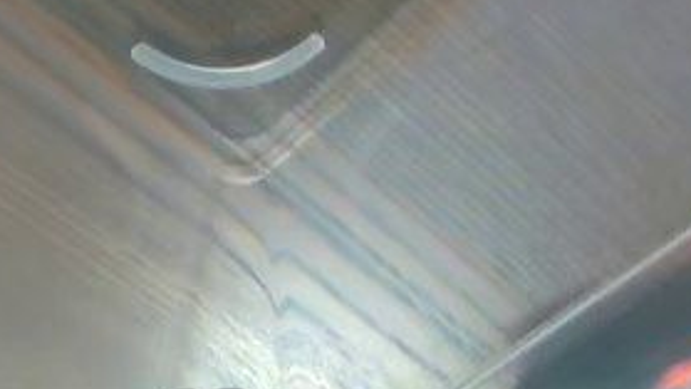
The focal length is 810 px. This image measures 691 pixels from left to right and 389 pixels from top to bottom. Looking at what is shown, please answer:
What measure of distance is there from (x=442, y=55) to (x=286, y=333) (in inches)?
3.03

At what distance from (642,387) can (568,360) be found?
0.021 metres

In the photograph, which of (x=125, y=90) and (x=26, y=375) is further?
(x=26, y=375)

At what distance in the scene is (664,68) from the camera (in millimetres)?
173

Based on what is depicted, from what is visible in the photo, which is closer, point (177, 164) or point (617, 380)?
point (177, 164)

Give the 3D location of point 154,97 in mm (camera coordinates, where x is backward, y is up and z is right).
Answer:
(-165, 20, -40)

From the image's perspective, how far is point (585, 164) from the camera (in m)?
0.182

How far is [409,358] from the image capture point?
0.205 m

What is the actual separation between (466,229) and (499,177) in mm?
14

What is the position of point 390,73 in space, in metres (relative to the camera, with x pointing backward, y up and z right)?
(-0.167, 0.025, 0.009)

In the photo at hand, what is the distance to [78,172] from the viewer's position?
6.76 inches

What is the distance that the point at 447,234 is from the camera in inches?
7.40

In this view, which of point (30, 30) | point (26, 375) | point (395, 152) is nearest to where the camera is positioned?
point (30, 30)

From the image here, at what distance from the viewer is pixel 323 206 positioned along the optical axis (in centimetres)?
18.2

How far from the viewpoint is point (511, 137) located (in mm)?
177

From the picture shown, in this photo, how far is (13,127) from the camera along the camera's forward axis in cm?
16.5

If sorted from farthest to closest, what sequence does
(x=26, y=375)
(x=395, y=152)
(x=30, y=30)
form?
(x=26, y=375)
(x=395, y=152)
(x=30, y=30)

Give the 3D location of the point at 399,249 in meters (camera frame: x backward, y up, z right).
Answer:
(-0.189, -0.012, 0.011)

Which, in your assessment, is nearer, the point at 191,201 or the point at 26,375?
the point at 191,201

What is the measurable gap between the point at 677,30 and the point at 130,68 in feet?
0.358

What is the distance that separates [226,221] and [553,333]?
0.083 meters

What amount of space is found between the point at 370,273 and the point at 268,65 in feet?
0.185

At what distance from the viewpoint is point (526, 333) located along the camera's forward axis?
0.204 meters
